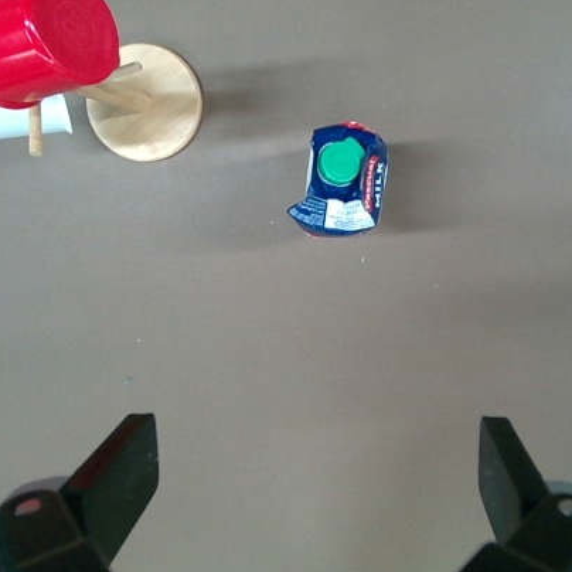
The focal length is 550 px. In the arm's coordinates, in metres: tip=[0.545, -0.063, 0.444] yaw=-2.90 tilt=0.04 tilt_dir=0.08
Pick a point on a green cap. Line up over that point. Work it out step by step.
Green cap: at (340, 159)
Going straight down, the gripper lands at: (359, 265)
Error right in the image ≈ -0.006 m
Error up in the image ≈ 0.104 m
Image right, in the arm's axes = (cos(yaw), sin(yaw)) = (cos(-2.90), sin(-2.90)) = (-0.971, -0.239)
Image up, in the arm's axes = (-sin(yaw), cos(yaw)) = (0.239, -0.971)
Move = error right × image right + error up × image up = -0.006 × (-0.971, -0.239) + 0.104 × (0.239, -0.971) = (0.031, -0.100) m
New position = tip + move = (0.545, -0.063) + (0.031, -0.100) = (0.576, -0.163) m
Distance to move = √(0.031² + (-0.100)²) = 0.105 m
Lined up before the move (within 0.02 m)? 0.105 ≥ 0.02, so no
